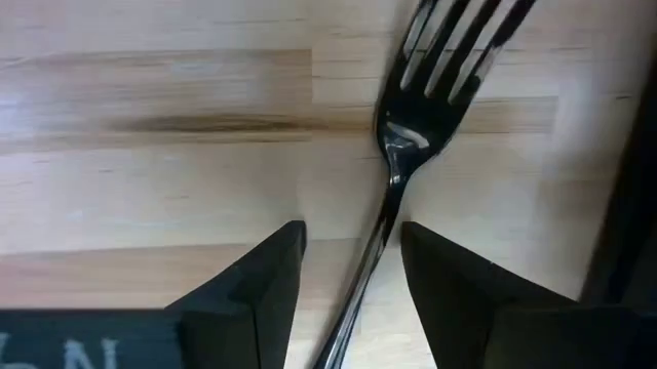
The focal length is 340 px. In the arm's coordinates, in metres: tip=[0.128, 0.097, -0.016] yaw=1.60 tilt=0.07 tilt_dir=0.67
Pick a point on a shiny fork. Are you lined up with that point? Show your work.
Shiny fork: at (395, 175)
Where the gripper would land: (356, 236)
Offset right in the picture ≈ 0.010 m
Offset up in the picture ≈ 0.024 m
Picture right, in the arm's axes = (cos(yaw), sin(yaw)) = (cos(1.60), sin(1.60)) = (-0.029, 1.000)
Picture up, in the arm's axes = (-sin(yaw), cos(yaw)) = (-1.000, -0.029)
Move = offset right × picture right + offset up × picture up = 0.010 × (-0.029, 1.000) + 0.024 × (-1.000, -0.029) = (-0.024, 0.009) m
Goal = tip + move = (0.128, 0.097) + (-0.024, 0.009) = (0.104, 0.106) m
Distance to move = √((-0.024)² + 0.009²) = 0.026 m
Lined up (within 0.02 m)? 0.026 ≥ 0.02, so no
